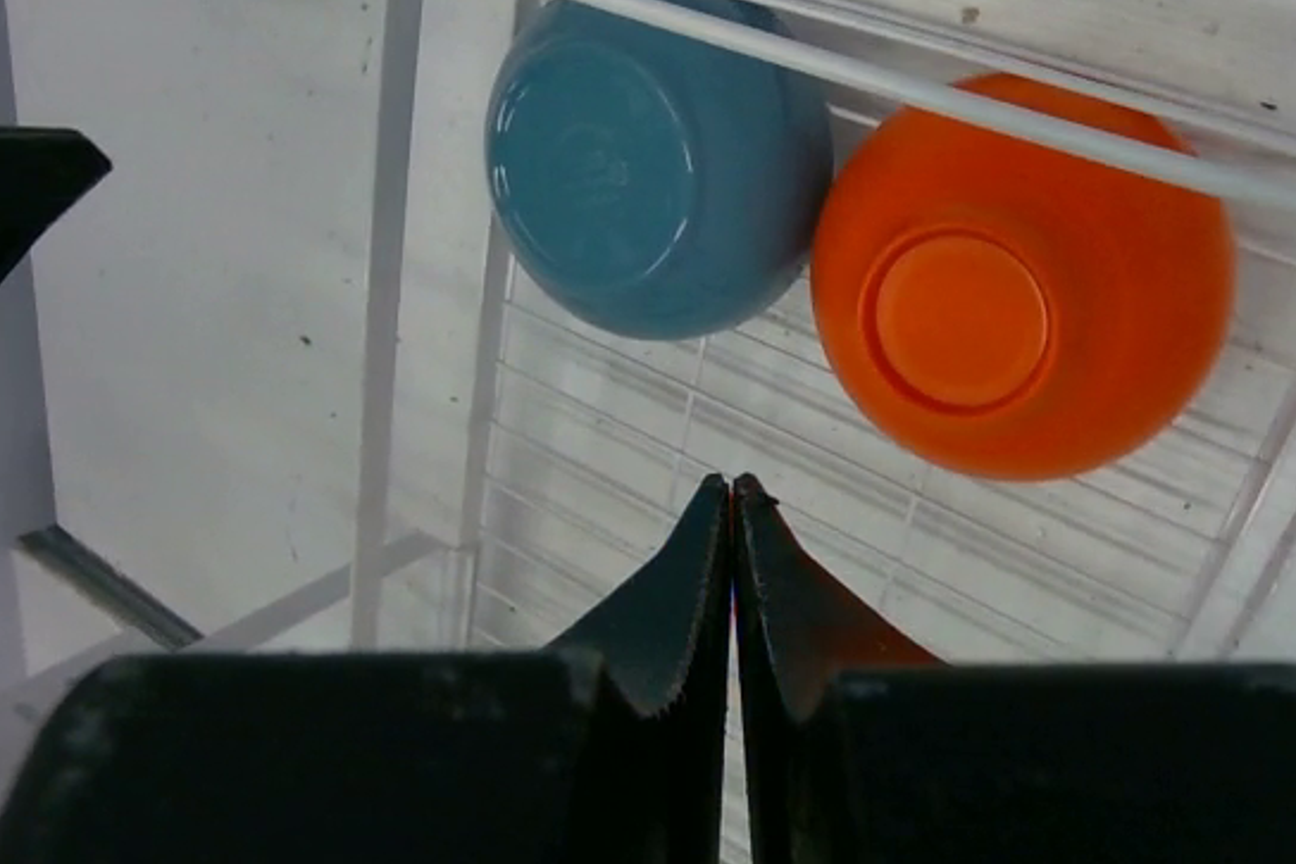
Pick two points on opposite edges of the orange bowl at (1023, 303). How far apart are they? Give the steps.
Real size ≈ 10.1 cm
Opposite edges: (813, 250), (1207, 371)
Apparent size = √((1207 − 813)² + (371 − 250)²) = 412 px
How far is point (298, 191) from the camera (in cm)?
46.5
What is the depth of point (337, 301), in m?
0.472
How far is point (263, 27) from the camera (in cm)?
44.5
